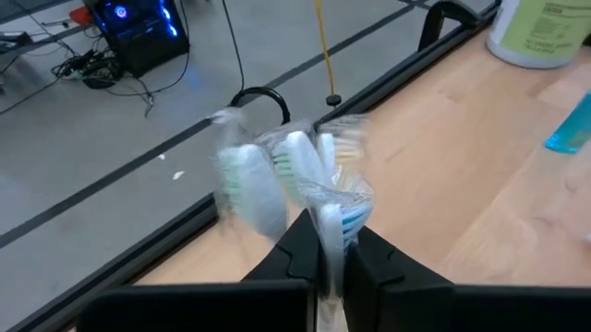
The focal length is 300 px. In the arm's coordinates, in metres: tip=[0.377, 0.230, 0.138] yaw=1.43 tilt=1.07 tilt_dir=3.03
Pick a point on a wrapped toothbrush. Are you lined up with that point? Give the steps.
Wrapped toothbrush: at (330, 230)
Going straight down, the gripper lands at: (325, 220)
Offset right in the picture: about 0.000 m
Offset up in the picture: about -0.019 m
Picture right, in the arm's axes = (cos(yaw), sin(yaw)) = (cos(1.43), sin(1.43)) = (0.140, 0.990)
Picture up, in the arm's axes = (-sin(yaw), cos(yaw)) = (-0.990, 0.140)
Move = offset right * picture right + offset up * picture up = 0.000 * (0.140, 0.990) + (-0.019) * (-0.990, 0.140) = (0.019, -0.003) m
Goal = tip + move = (0.377, 0.230) + (0.019, -0.003) = (0.396, 0.227) m
Distance to move = sqrt(0.019^2 + (-0.003)^2) = 0.019 m
Lined up (within 0.02 m)? 0.019 < 0.02, so yes
